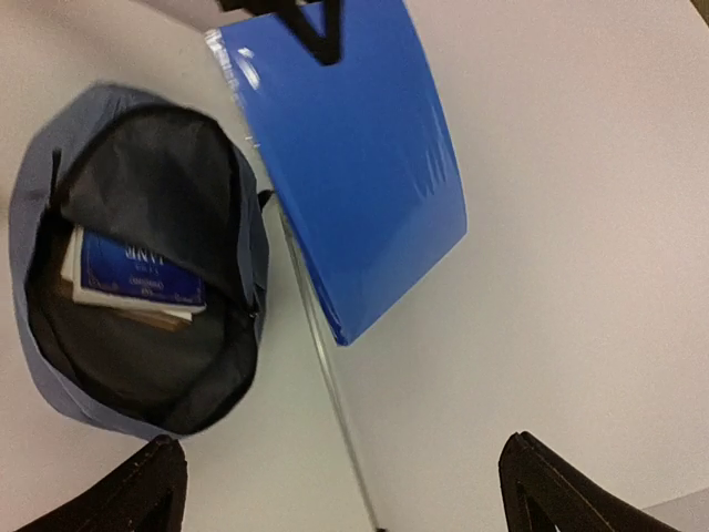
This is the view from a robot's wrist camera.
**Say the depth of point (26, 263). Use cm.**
24.0 cm

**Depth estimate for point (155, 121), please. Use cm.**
31.9 cm

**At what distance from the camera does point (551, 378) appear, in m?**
0.527 m

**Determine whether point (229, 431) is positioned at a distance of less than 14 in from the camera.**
No

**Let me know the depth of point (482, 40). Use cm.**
56.5 cm

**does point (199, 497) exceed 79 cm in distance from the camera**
No

